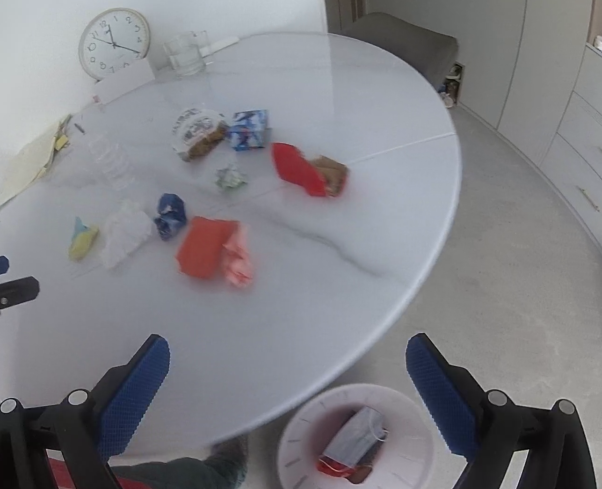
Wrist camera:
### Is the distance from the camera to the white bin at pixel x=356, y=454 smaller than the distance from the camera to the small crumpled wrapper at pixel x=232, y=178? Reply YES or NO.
NO

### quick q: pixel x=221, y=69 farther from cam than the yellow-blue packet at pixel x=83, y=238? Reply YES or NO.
YES

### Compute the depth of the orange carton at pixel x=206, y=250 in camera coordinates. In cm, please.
It's about 29 cm away.

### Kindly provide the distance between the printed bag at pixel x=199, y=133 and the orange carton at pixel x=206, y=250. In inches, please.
approx 8 in

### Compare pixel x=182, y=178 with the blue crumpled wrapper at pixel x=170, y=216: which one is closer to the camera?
The blue crumpled wrapper at pixel x=170, y=216 is closest.

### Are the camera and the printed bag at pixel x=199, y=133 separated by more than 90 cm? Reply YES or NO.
NO

